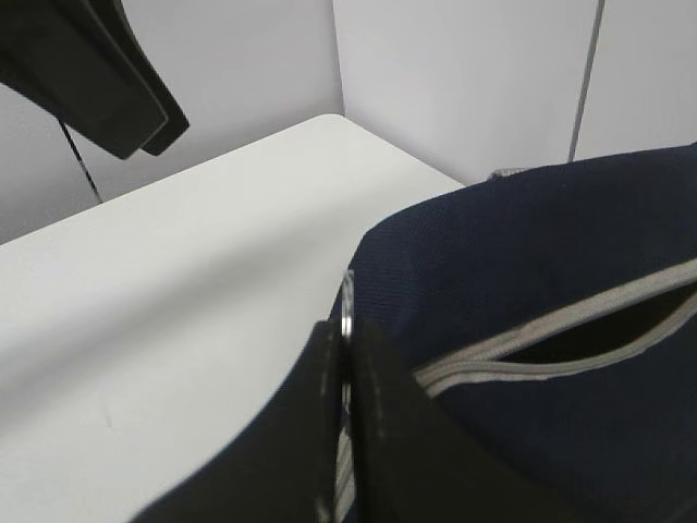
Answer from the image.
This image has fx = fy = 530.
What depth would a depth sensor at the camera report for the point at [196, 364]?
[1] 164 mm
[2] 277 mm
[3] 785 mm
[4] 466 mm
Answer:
4
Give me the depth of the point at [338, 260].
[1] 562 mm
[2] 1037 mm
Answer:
1
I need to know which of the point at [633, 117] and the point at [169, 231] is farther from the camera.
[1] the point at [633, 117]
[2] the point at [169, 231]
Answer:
2
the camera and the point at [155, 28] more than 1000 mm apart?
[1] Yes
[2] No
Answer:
2
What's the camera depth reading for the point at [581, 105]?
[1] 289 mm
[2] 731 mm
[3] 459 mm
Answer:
3
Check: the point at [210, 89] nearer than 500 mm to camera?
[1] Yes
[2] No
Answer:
2
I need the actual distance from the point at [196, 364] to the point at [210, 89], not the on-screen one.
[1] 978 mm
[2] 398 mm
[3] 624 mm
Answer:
2
